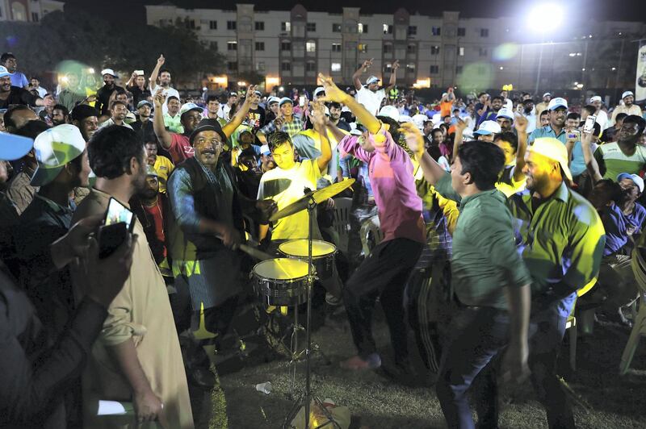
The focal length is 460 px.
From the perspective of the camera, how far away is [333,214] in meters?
6.80

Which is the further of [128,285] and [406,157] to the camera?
[406,157]

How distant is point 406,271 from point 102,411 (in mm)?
2856

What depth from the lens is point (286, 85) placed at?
58.2m

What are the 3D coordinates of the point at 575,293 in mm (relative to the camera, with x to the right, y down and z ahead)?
(1808, 564, 3299)

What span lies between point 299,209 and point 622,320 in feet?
14.6

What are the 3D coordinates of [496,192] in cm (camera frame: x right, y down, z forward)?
(114, -15, 304)

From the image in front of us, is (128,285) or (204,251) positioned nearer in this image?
(128,285)

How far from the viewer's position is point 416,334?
4711 mm

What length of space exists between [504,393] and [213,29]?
8235cm

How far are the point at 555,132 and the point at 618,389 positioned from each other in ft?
17.8

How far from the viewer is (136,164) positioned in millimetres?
2357

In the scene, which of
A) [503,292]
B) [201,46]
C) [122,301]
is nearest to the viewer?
[122,301]

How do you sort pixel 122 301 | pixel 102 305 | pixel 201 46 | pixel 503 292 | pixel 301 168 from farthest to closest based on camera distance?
pixel 201 46, pixel 301 168, pixel 503 292, pixel 122 301, pixel 102 305

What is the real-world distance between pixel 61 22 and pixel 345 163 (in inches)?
1889

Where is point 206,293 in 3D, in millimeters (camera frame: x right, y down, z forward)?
(-1084, 739, 4277)

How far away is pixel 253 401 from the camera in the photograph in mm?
4020

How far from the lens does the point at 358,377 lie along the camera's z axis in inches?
173

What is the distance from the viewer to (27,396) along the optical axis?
163cm

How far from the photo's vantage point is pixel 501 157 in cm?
305

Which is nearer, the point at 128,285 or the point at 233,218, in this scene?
the point at 128,285

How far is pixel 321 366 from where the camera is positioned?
4602mm

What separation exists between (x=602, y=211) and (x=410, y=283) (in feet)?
8.98
